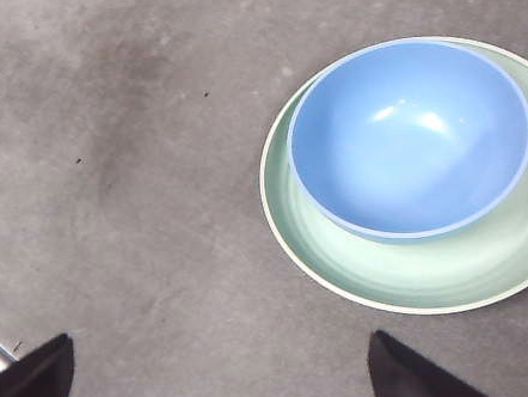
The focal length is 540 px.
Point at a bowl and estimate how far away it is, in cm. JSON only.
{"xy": [411, 133], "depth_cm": 37.8}
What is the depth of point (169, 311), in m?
0.376
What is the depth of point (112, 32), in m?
0.510
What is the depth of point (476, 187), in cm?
33.6
